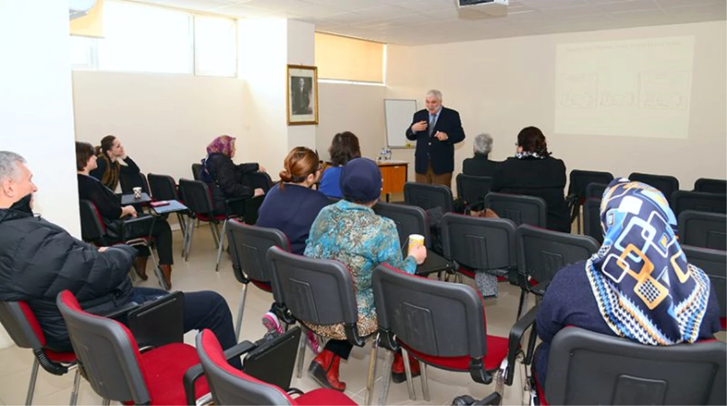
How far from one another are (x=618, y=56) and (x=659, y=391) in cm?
680

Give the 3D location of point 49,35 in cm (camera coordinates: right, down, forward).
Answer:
(-192, -102, 331)

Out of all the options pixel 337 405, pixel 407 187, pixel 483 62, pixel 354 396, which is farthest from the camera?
pixel 483 62

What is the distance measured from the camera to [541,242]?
2.98m

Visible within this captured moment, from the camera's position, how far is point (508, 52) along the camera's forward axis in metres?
8.37

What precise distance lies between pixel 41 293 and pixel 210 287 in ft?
8.17

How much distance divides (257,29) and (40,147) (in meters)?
4.49

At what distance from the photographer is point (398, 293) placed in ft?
7.25

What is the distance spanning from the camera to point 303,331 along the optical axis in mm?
3076

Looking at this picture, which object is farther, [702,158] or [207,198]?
[702,158]

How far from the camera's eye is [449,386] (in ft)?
9.73

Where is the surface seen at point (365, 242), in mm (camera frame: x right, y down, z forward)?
(9, 176, 2436)

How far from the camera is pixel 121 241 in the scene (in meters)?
4.25

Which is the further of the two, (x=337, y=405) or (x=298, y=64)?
(x=298, y=64)

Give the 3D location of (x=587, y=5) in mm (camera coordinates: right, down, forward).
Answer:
(2434, -2150, 5879)

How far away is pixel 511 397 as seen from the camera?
2.85 meters

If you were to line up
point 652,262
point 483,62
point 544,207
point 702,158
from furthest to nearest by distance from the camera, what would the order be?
point 483,62
point 702,158
point 544,207
point 652,262

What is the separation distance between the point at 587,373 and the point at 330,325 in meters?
1.18

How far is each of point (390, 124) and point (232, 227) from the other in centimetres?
669

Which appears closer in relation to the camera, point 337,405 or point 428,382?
point 337,405

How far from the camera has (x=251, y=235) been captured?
3023 millimetres

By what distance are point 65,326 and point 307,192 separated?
1.41 metres

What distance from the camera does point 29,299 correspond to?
7.23 ft
